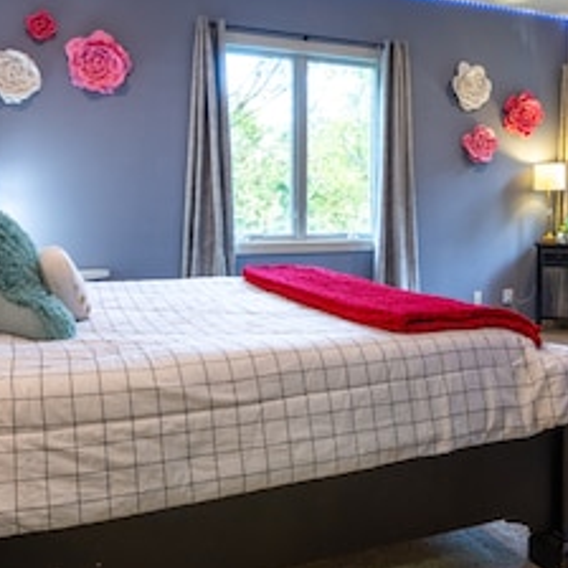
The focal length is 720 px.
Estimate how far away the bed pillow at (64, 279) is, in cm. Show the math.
Edge pixels: (41, 248), (89, 317)
Real span ≈ 26.4 cm
Span in the image = √((89 - 41)² + (317 - 248)²) = 84 px
Distance from the camera = focal length × real span / span in the image = 720 × 26.4 / 84 = 226.3 cm
